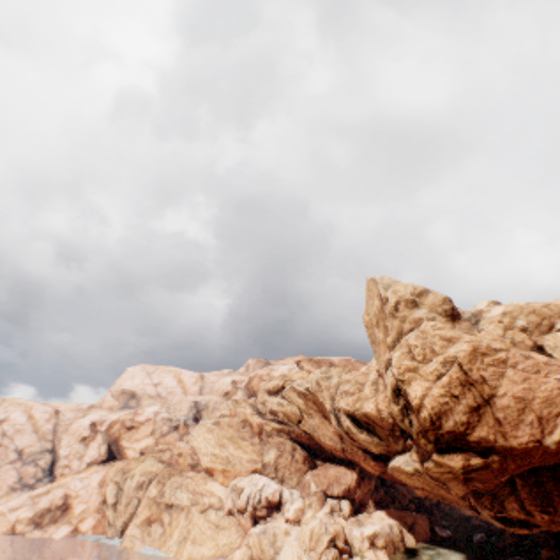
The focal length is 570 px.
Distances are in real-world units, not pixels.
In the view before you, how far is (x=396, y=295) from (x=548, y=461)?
27.2m

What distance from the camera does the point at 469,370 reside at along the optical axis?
61.9m

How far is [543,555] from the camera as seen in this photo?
236ft

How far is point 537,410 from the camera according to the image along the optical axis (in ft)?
195

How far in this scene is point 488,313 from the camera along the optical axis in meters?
76.3

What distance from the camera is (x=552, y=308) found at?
7433cm

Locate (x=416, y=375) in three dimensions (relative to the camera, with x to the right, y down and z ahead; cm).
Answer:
(1612, 1169, 6546)

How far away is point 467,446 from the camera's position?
62331 mm

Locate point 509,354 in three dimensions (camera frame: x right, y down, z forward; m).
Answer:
(26.33, 8.92, 63.58)

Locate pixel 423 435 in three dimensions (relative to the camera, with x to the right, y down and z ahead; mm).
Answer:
(17141, 18934, 65451)

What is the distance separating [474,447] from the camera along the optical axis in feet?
203

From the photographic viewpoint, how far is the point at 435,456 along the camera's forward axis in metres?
63.7

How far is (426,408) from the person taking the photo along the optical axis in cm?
6259
